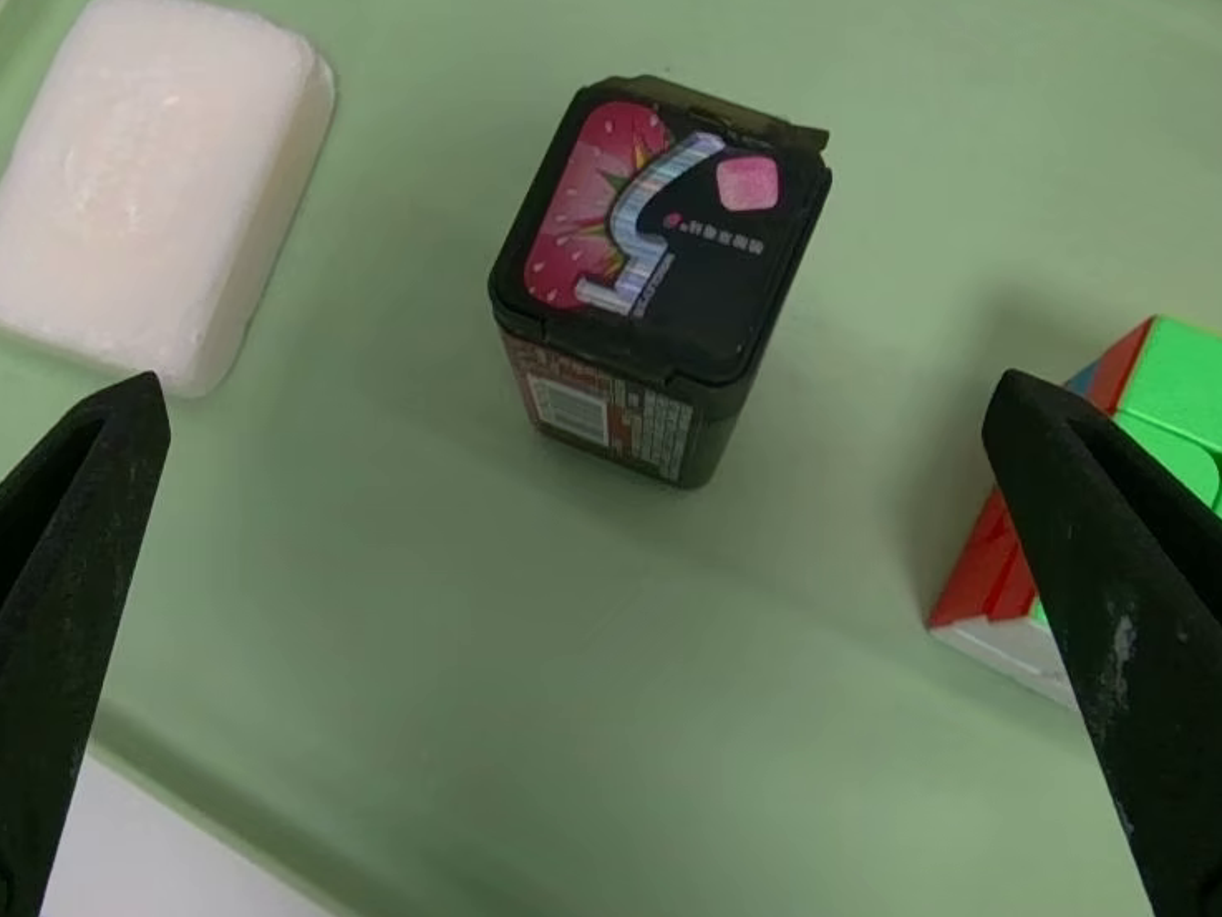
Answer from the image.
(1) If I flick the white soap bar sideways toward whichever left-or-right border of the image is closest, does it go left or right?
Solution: Left
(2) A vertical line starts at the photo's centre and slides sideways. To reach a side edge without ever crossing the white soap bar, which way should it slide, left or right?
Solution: Right
